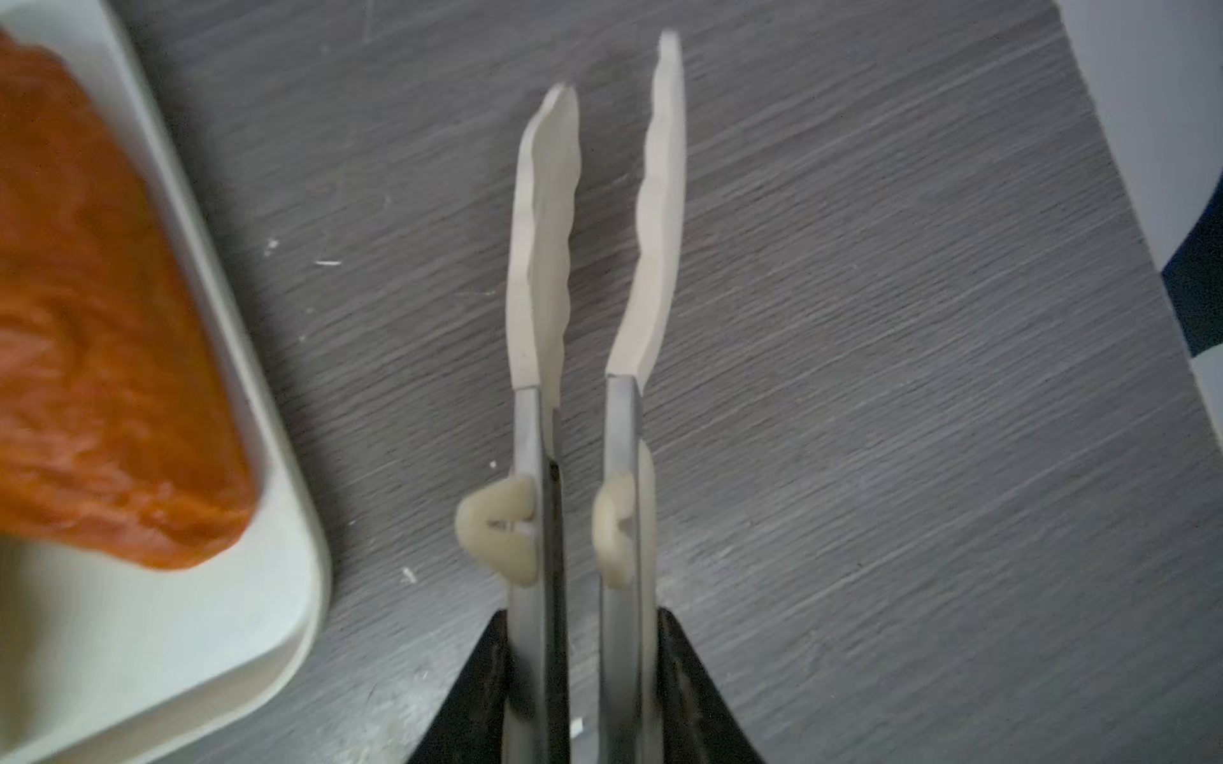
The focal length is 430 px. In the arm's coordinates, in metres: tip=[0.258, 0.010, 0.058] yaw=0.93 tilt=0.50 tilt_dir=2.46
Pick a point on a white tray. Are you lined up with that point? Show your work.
White tray: at (137, 656)
Going straight down, the gripper lands at: (577, 549)
Error right in the image ~ -0.134 m
Error up in the image ~ -0.025 m
Image right, in the arm's axes = (cos(yaw), sin(yaw)) = (cos(0.93), sin(0.93)) = (0.598, 0.802)
Image up, in the arm's axes = (-sin(yaw), cos(yaw)) = (-0.802, 0.598)
Move = error right * image right + error up * image up = -0.134 * (0.598, 0.802) + (-0.025) * (-0.802, 0.598) = (-0.060, -0.122) m
Target = tip + move = (0.258, 0.010) + (-0.060, -0.122) = (0.198, -0.112) m
Distance to move = sqrt((-0.060)**2 + (-0.122)**2) = 0.136 m
Lined up (within 0.02 m)? 0.136 >= 0.02, so no
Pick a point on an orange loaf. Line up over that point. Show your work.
Orange loaf: at (125, 475)
Going straight down, the gripper lands at: (577, 549)
Error right in the image ~ -0.108 m
Error up in the image ~ 0.032 m
Image right, in the arm's axes = (cos(yaw), sin(yaw)) = (cos(0.93), sin(0.93)) = (0.598, 0.802)
Image up, in the arm's axes = (-sin(yaw), cos(yaw)) = (-0.802, 0.598)
Move = error right * image right + error up * image up = -0.108 * (0.598, 0.802) + 0.032 * (-0.802, 0.598) = (-0.090, -0.067) m
Target = tip + move = (0.258, 0.010) + (-0.090, -0.067) = (0.168, -0.057) m
Distance to move = sqrt((-0.090)**2 + (-0.067)**2) = 0.112 m
Lined up to begin with (within 0.02 m)? 0.112 >= 0.02, so no
